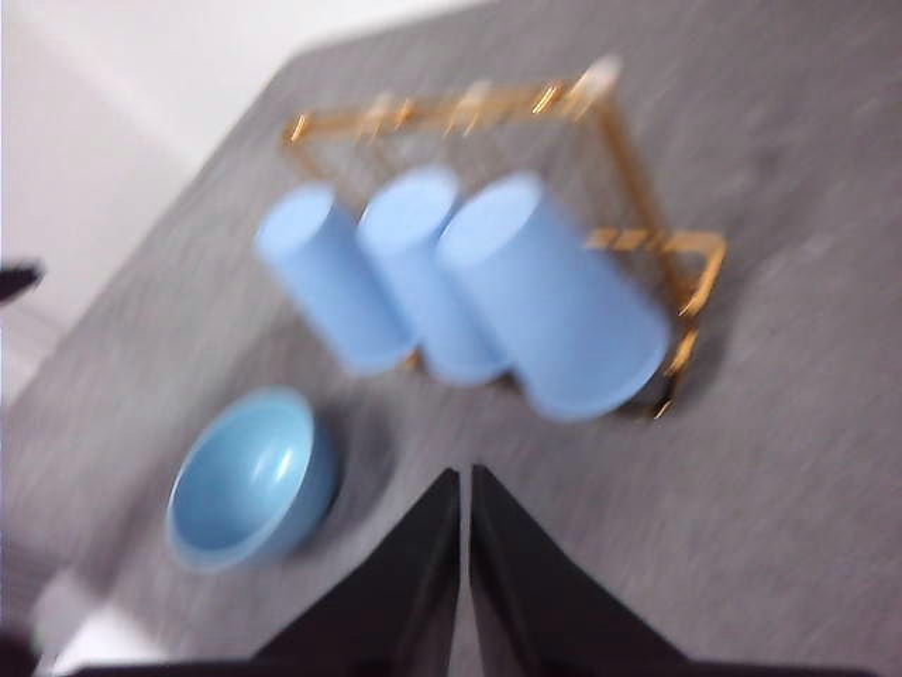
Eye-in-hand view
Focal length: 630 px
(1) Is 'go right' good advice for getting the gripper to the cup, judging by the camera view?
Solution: Yes.
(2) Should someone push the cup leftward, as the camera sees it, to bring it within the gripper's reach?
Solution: Yes.
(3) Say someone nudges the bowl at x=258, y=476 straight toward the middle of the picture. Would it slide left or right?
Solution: Right.
